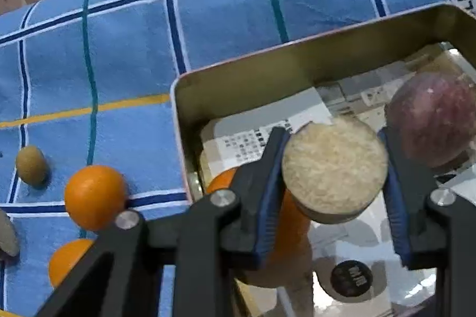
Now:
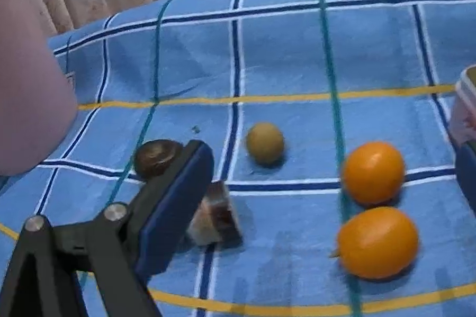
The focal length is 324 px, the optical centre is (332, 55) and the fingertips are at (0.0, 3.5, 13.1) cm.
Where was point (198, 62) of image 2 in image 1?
[0, 86]
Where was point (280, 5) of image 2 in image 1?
[56, 18]
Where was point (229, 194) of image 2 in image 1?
[6, 217]
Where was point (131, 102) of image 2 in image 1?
out of view
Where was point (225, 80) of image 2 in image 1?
[18, 102]
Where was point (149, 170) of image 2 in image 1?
out of view
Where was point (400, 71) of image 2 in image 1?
[155, 76]
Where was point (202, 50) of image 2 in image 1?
[1, 74]
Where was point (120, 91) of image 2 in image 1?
out of view
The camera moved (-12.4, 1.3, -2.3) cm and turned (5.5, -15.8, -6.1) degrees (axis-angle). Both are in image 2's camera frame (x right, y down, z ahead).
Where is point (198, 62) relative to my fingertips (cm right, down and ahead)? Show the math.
Same point in image 1: (0, 86)
Lens distortion: too large to triangulate
Depth ≈ 26.4 cm
Right of the camera ≈ -11.6 cm
Down from the camera ≈ 0.7 cm
Offset = (right, down, depth) - fingertips = (-11.6, 0.7, 26.4) - (0.0, 3.5, 13.1) = (-11.6, -2.8, 13.3) cm
Would closing now pinch that exact spot? no
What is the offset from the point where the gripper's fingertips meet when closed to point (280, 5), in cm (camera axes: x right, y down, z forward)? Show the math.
Same point in image 1: (56, 18)
Lens distortion: too large to triangulate
Depth ≈ 27.8 cm
Right of the camera = (x - centre x) · depth / focal length = (280 - 332) · 27.8 / 324 = -4.5 cm
Down from the camera = (y - centre y) · depth / focal length = (5 - 55) · 27.8 / 324 = -4.3 cm
Offset = (right, down, depth) - fingertips = (-4.5, -4.3, 27.8) - (0.0, 3.5, 13.1) = (-4.5, -7.8, 14.7) cm
Would closing now pinch that exact spot? no
